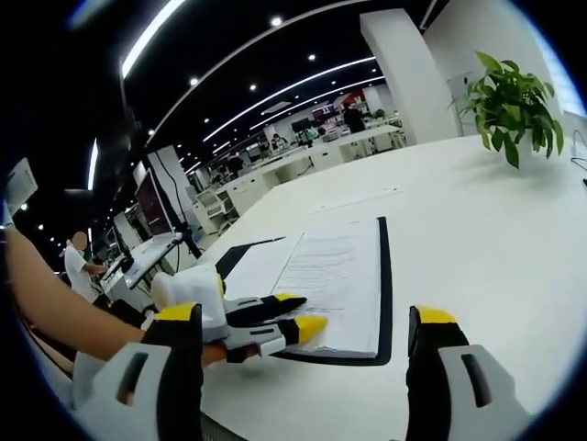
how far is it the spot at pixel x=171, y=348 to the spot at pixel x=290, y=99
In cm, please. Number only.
688.2
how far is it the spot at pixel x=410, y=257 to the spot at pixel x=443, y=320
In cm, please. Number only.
18.5
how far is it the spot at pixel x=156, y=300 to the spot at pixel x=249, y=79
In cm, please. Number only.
482.8
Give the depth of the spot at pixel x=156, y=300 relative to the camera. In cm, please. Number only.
13.8
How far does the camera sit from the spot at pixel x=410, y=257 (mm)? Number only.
272
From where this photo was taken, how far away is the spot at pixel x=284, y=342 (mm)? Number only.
187
